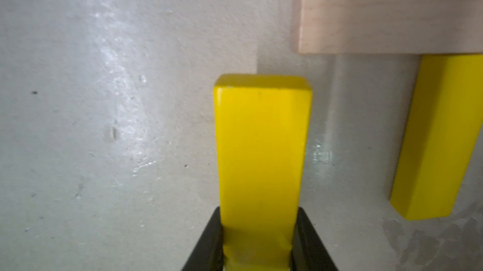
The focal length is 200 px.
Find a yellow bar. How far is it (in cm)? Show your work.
Location: (455, 83)
Edge pixels: (409, 219), (464, 54)
Size in pixels = √((464 - 409)² + (219 - 54)²) = 174 px
Physical size ≈ 8.8 cm
Depth = focal length × physical size / size in pixels = 200 × 8.8 / 174 = 10.1 cm
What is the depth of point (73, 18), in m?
0.08
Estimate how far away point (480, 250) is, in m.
0.16
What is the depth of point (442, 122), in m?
0.10
